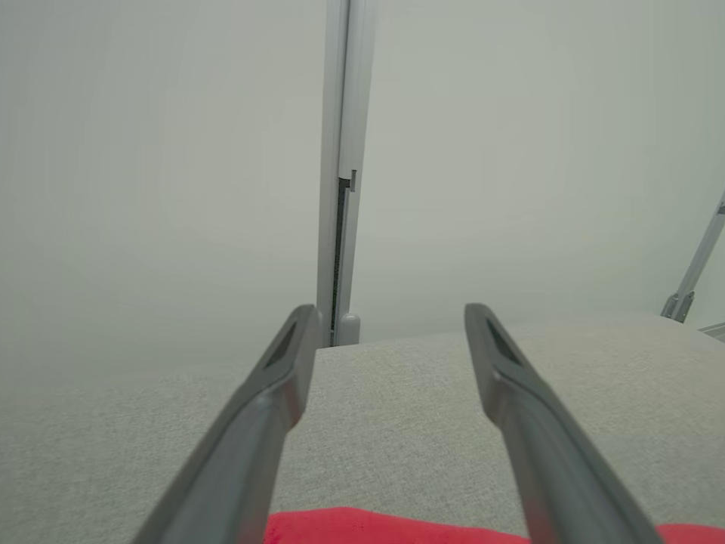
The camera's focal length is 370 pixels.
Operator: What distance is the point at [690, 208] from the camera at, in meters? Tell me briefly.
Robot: Its depth is about 0.871 metres.
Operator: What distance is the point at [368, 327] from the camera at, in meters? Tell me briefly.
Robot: Its depth is about 0.736 metres.
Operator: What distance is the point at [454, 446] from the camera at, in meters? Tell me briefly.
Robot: Its depth is about 0.263 metres.
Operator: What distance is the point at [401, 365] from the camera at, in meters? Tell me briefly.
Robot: Its depth is about 0.366 metres.
